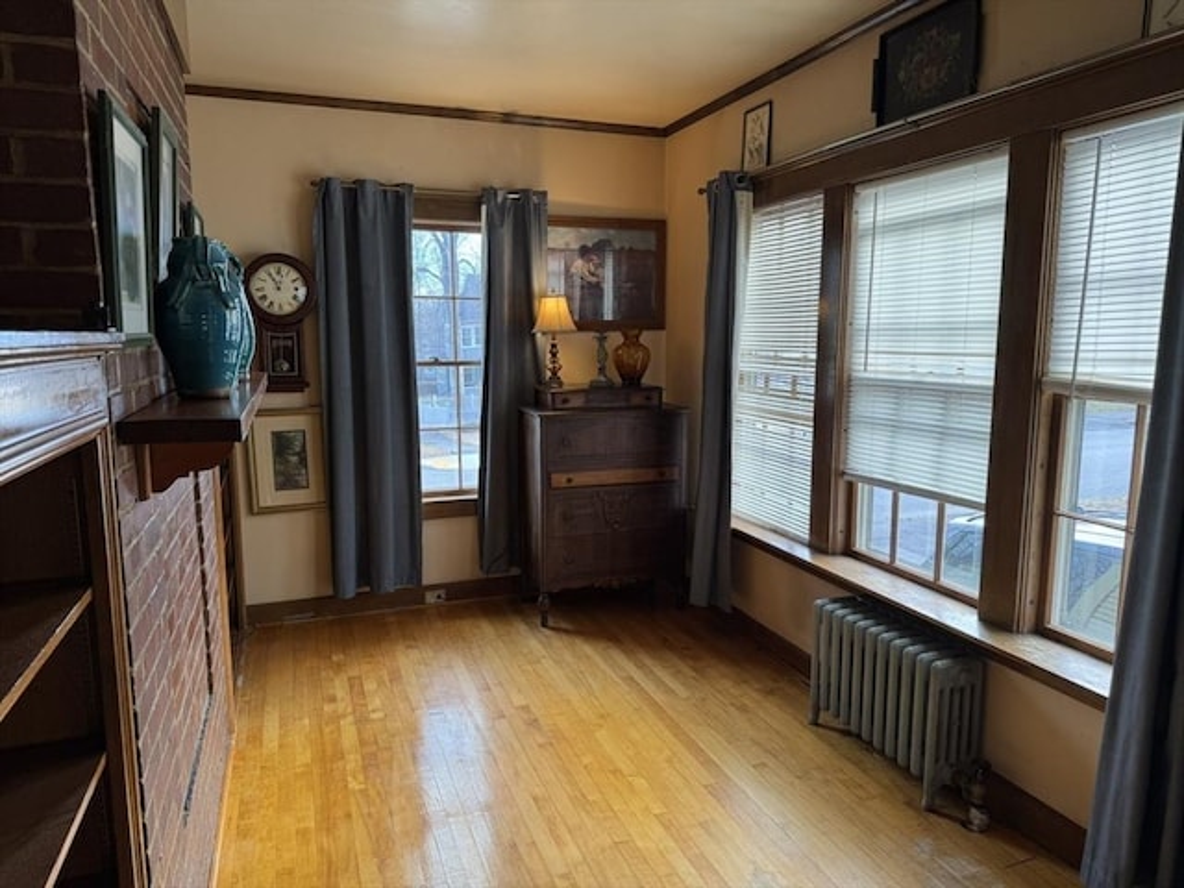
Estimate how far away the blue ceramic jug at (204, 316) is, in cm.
171.9
